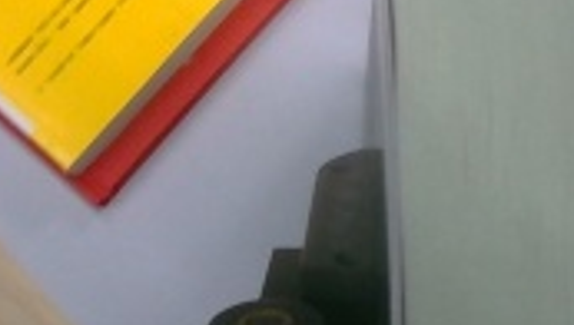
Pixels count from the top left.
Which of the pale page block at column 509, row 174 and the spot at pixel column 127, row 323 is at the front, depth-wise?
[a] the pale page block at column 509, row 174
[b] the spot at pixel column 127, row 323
a
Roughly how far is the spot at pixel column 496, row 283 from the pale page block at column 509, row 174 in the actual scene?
0.9 cm
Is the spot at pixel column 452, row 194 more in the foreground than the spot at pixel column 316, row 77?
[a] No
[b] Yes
b
